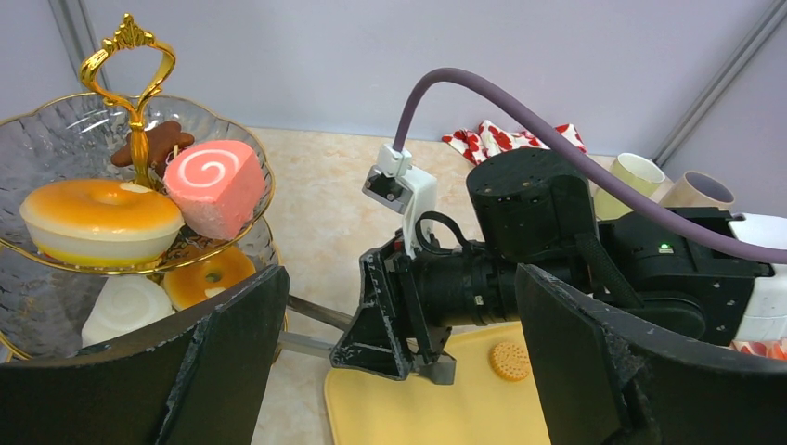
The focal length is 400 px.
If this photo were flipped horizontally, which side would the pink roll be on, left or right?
Right.
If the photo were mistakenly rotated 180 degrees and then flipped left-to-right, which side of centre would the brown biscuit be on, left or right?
Left.
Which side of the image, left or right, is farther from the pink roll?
Right.
